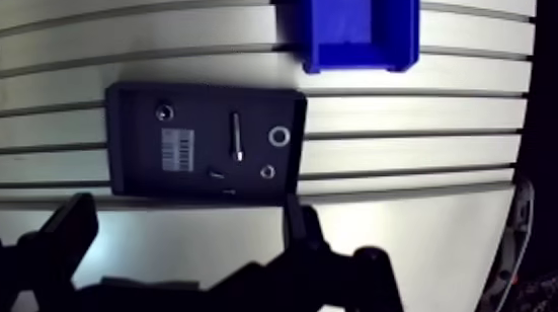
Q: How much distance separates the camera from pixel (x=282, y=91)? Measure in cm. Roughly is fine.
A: 40 cm
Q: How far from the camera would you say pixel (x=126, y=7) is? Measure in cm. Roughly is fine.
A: 37 cm
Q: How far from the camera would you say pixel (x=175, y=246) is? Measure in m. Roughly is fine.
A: 0.47 m
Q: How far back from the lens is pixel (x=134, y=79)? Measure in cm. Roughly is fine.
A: 39 cm
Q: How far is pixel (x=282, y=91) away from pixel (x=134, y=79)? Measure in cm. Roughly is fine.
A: 16 cm
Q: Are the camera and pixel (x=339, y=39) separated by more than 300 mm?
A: Yes
